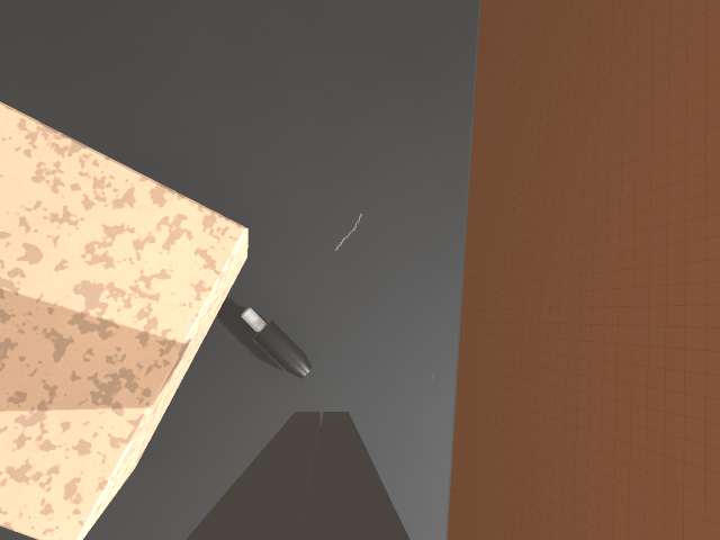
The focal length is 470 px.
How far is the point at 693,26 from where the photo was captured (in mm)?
530

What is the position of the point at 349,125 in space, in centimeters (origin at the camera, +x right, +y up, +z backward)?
(-0.5, 7.1, -22.8)

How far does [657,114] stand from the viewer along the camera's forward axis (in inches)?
22.25

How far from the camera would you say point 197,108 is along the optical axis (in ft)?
0.69

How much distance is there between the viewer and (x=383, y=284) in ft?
0.74

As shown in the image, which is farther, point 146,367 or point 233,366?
point 233,366

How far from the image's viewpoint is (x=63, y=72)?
20.0cm

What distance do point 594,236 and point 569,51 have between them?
322 millimetres

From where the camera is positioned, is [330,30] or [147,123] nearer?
[147,123]

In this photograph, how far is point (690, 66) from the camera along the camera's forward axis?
0.53 meters

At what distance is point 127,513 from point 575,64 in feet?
2.66

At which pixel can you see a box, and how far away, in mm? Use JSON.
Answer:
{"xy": [92, 320], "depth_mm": 129}

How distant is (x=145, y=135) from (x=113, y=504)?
0.15 metres

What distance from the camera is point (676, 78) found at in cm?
54.4

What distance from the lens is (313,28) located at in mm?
229

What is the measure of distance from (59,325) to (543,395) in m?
0.71

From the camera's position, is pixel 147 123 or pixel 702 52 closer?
pixel 147 123

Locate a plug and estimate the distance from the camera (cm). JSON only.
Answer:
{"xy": [278, 344], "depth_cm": 19.9}

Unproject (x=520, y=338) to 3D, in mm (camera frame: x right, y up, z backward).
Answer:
(273, -116, -793)
